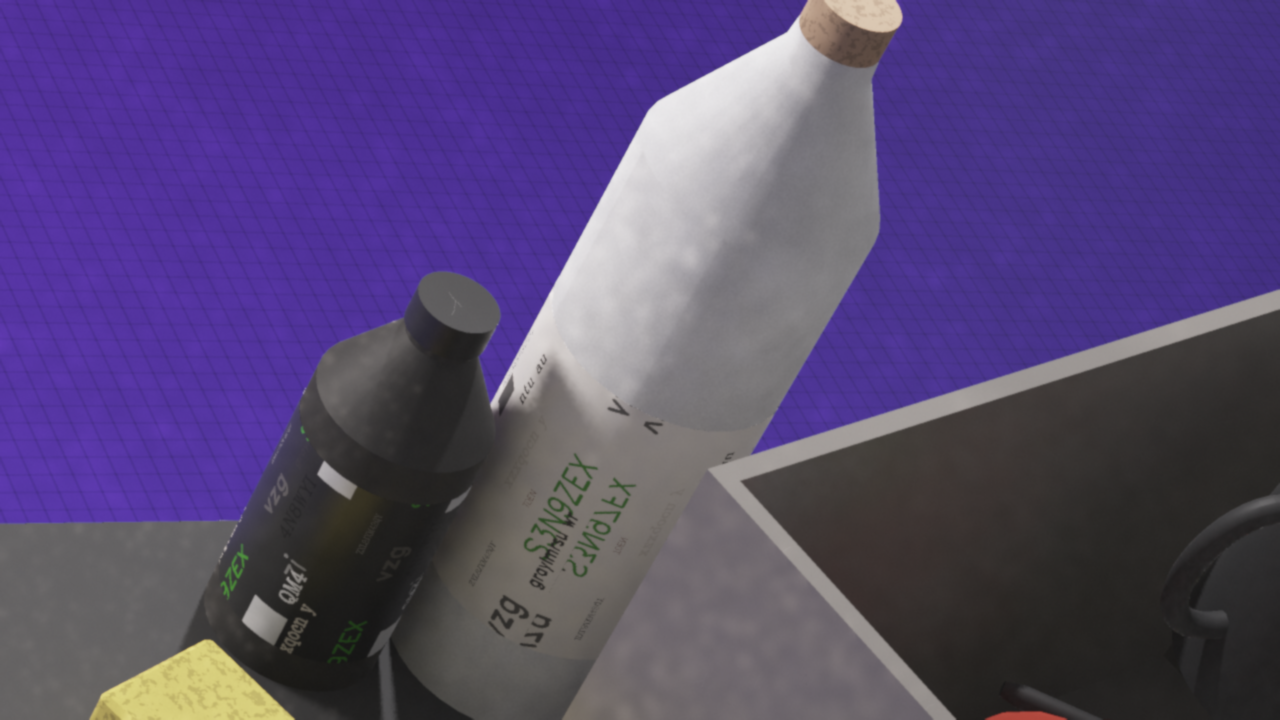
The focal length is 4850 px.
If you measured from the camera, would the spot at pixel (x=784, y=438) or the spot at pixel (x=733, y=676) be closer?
the spot at pixel (x=733, y=676)

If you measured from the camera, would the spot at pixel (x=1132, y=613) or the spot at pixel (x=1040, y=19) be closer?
the spot at pixel (x=1132, y=613)

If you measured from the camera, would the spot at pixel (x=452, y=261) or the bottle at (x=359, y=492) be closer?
the bottle at (x=359, y=492)

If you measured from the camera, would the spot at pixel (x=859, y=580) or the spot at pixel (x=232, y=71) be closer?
the spot at pixel (x=859, y=580)

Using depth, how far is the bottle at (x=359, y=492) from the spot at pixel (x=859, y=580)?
0.17 m

